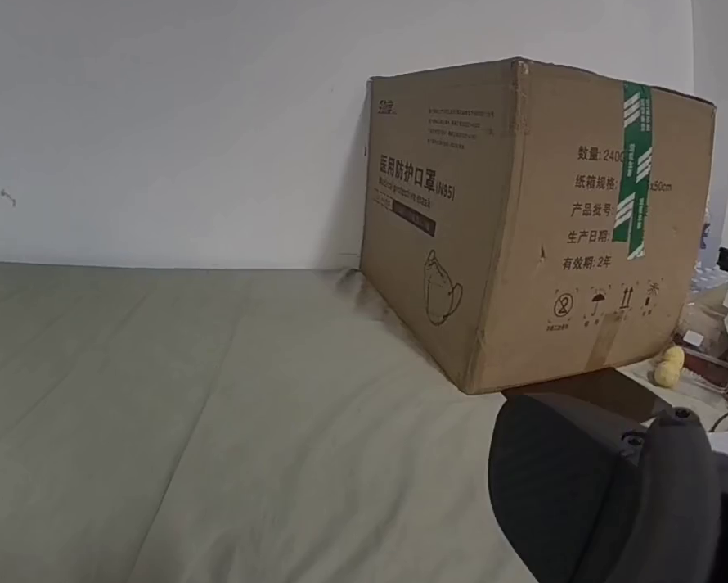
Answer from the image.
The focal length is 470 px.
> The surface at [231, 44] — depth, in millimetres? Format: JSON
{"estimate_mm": 950}
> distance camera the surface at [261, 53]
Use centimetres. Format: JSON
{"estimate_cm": 98.1}
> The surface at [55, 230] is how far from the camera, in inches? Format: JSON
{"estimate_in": 38.1}
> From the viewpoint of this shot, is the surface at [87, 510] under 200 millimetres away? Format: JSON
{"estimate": false}
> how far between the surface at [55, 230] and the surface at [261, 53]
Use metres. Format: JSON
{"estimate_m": 0.686}
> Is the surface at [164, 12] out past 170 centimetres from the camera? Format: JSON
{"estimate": false}
